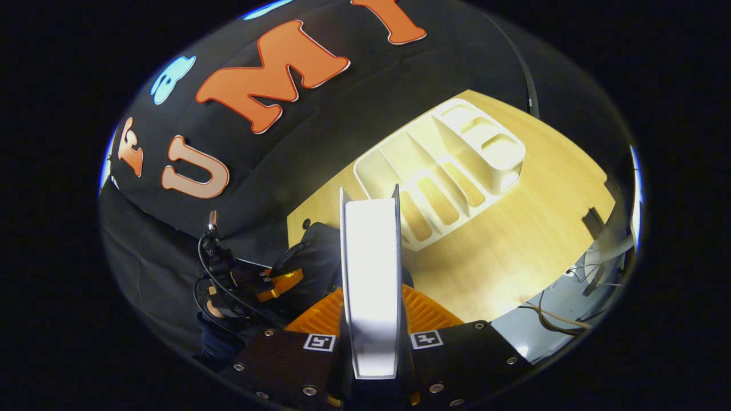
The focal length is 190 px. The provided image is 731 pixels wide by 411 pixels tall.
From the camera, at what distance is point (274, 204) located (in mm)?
765

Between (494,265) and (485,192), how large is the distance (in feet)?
0.663

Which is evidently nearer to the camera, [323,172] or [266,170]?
[266,170]

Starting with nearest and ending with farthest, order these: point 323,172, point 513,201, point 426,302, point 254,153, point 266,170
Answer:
point 426,302 → point 513,201 → point 254,153 → point 266,170 → point 323,172

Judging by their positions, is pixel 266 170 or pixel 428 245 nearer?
pixel 428 245

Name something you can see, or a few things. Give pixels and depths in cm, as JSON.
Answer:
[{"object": "stiff white-covered book", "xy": [370, 274], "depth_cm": 10.3}]

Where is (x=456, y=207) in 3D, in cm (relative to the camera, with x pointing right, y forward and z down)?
(22.7, 42.2, -0.9)

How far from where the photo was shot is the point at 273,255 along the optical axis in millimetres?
1098

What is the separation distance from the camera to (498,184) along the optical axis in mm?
314

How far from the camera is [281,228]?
0.967 meters

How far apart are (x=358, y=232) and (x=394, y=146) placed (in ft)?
1.188

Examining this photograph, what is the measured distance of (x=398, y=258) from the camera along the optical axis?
0.104m

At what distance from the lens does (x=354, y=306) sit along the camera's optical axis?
0.323 ft

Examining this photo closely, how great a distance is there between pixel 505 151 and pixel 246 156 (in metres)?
0.709

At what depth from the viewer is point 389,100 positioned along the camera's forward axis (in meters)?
0.512

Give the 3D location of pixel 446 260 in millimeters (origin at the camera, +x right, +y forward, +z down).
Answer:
(189, 390, 132)

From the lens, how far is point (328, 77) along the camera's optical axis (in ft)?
1.194

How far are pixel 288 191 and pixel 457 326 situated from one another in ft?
2.583
